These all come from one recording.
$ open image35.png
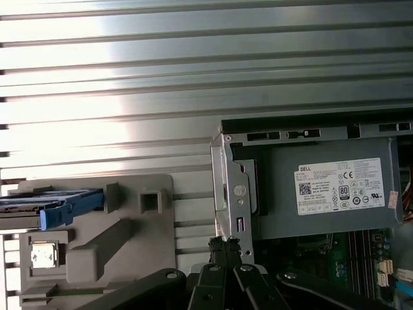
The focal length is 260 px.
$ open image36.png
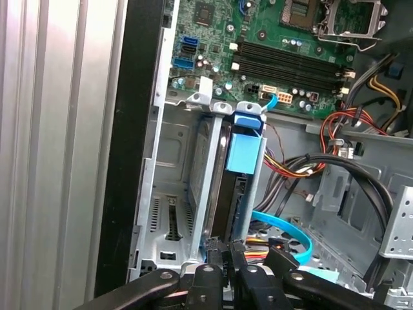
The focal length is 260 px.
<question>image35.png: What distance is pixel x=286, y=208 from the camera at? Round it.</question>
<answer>The depth is 0.22 m.</answer>
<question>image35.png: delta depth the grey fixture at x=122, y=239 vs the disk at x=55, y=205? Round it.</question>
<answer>Approximately 0.10 m.</answer>
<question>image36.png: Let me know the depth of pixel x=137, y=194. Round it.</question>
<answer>Roughly 0.16 m from the viewpoint.</answer>
